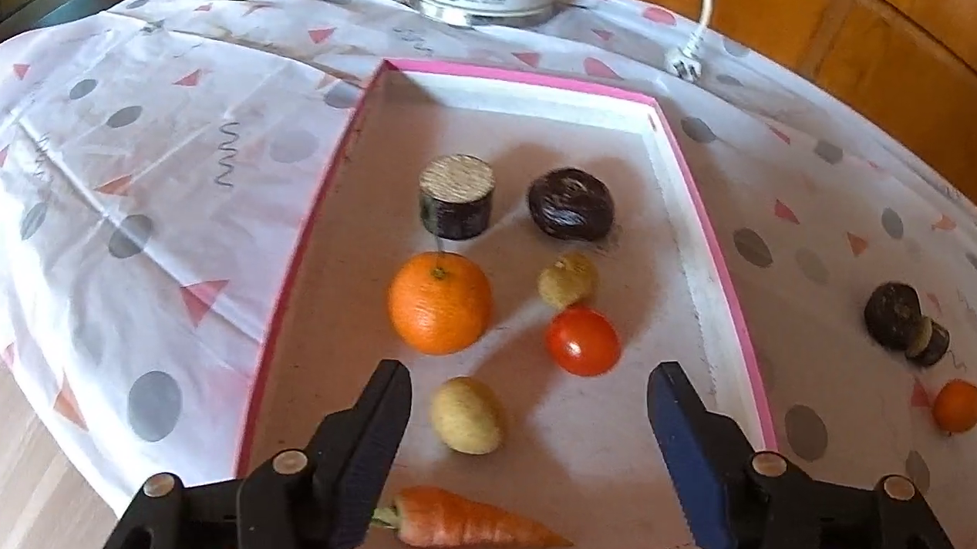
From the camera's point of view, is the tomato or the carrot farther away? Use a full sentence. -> Seen from the camera, of the carrot and the tomato the further one is the tomato.
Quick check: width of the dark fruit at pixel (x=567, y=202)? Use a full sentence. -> Width-wise, the dark fruit at pixel (x=567, y=202) comes in at 4.2 centimeters.
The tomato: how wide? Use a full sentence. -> To fit around the tomato, the fingers should spread 3.0 centimeters.
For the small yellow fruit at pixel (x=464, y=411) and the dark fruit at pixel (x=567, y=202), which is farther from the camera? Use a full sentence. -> Depth comparison of the small yellow fruit at pixel (x=464, y=411) and the dark fruit at pixel (x=567, y=202): the farther is the dark fruit.
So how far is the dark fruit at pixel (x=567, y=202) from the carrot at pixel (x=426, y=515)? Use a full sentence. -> The distance separating the dark fruit at pixel (x=567, y=202) and the carrot at pixel (x=426, y=515) is roughly 15.3 centimeters.
